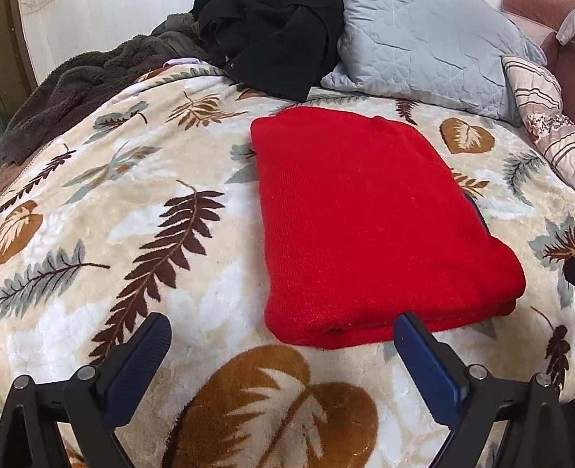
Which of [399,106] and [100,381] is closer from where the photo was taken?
[100,381]

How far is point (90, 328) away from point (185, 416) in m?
0.10

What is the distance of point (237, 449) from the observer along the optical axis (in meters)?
0.12

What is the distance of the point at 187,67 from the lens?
49.6cm

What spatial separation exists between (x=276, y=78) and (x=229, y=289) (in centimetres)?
40.5

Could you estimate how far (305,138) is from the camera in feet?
0.79

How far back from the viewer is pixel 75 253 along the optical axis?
202 mm

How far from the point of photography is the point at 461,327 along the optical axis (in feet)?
0.54

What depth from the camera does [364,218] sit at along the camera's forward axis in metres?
0.17

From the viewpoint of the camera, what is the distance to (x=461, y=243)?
0.16m

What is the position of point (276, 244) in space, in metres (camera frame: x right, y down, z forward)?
(-0.007, 0.006, 0.162)

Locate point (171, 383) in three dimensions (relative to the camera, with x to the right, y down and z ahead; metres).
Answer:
(-0.072, 0.093, 0.140)

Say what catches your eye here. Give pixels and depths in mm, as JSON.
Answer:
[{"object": "leaf-patterned blanket", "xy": [74, 230], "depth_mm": 213}, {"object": "black garment", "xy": [268, 22], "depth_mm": 407}, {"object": "grey quilted pillow", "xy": [422, 44], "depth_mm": 399}]

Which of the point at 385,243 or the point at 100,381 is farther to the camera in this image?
the point at 385,243

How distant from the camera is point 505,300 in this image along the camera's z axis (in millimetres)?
146

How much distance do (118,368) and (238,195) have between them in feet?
0.69

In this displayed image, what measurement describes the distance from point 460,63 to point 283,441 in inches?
26.33

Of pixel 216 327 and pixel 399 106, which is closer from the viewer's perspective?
pixel 216 327
